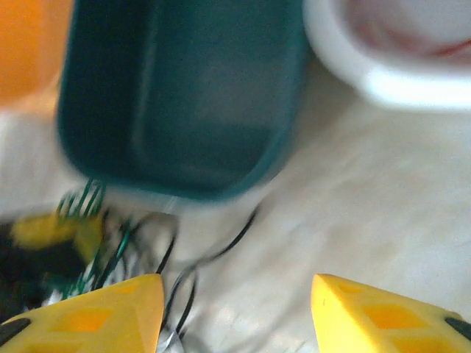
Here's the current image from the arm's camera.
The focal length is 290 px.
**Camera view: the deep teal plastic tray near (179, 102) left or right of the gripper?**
Left

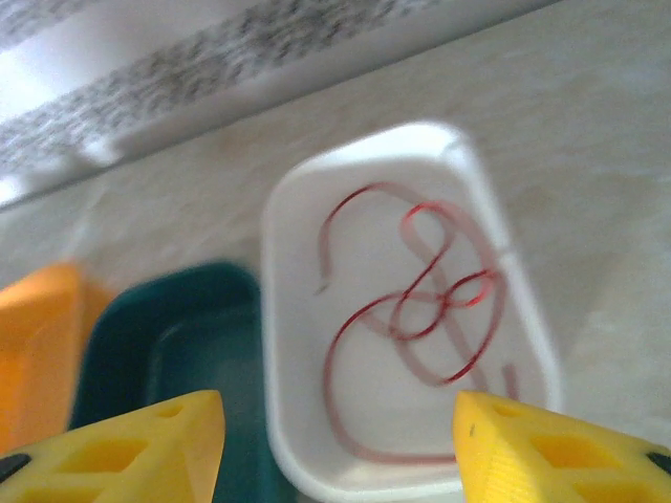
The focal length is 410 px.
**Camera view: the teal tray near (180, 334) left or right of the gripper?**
Left

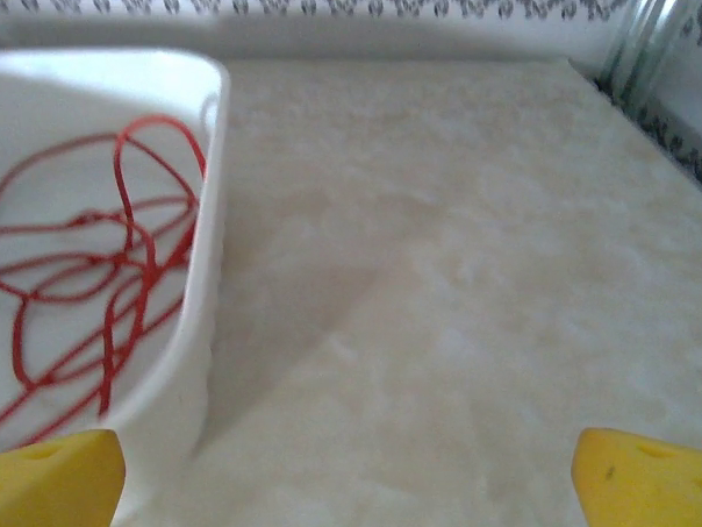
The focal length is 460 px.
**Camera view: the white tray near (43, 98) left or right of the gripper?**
Left

